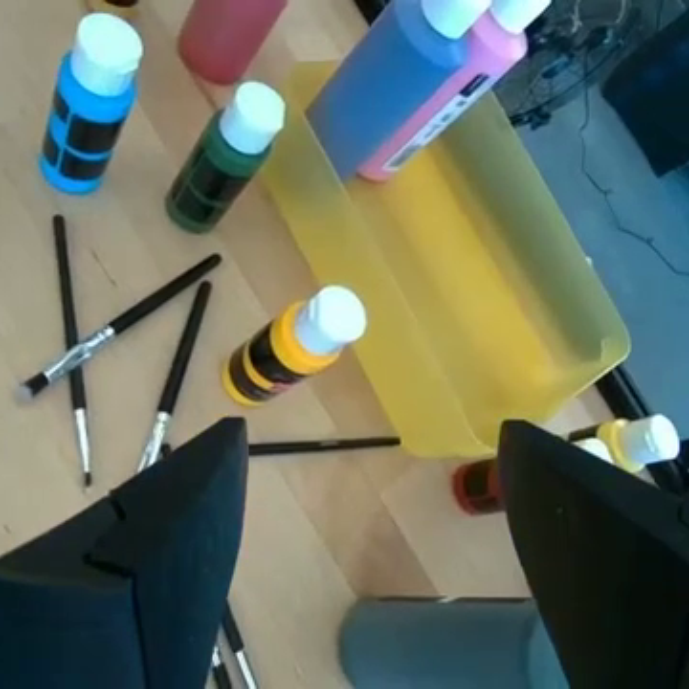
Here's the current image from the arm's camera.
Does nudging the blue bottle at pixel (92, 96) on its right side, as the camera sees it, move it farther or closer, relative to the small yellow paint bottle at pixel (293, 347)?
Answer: farther
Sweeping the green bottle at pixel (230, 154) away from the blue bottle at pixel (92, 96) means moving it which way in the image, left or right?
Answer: right
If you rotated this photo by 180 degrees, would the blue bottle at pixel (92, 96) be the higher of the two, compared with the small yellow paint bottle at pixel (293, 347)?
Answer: no
